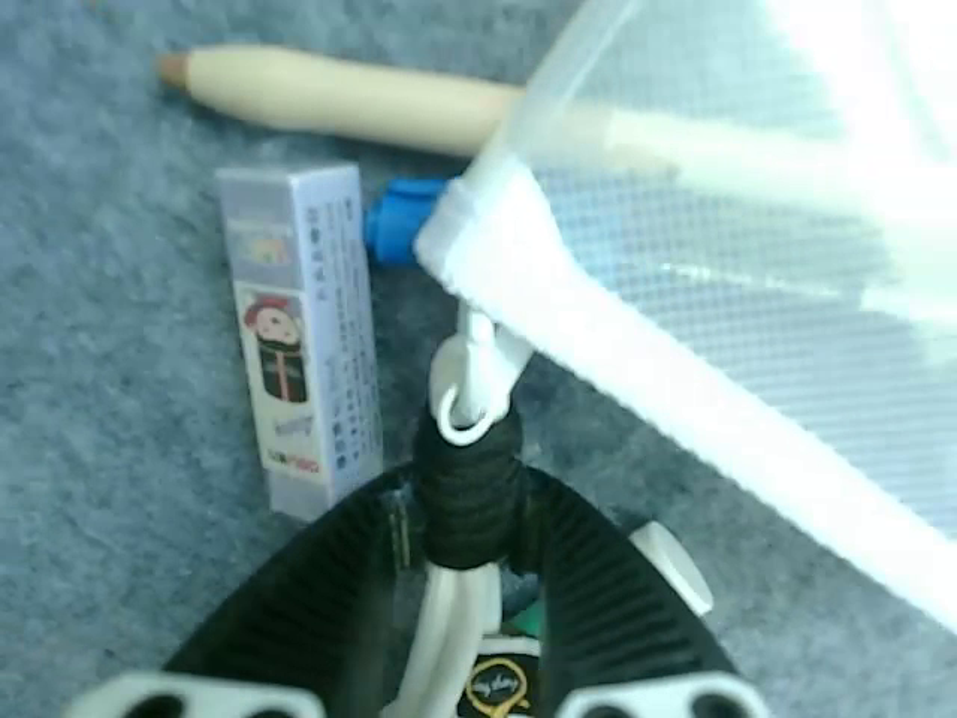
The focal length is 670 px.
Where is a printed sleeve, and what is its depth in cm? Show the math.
Position in the image: (301, 338)
Edges: (243, 346), (372, 333)
Size in the image = sqrt((372 - 243)^2 + (346 - 333)^2) = 130 px
Actual size: about 2.1 cm
Depth = focal length * actual size / size in the image = 670 * 2.1 / 130 = 10.8 cm
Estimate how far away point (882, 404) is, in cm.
12.4
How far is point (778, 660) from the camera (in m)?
0.152
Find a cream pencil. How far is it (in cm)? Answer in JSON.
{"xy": [344, 97], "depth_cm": 9.9}
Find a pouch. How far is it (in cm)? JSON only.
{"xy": [749, 238], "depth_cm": 10.9}
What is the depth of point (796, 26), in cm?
9.9
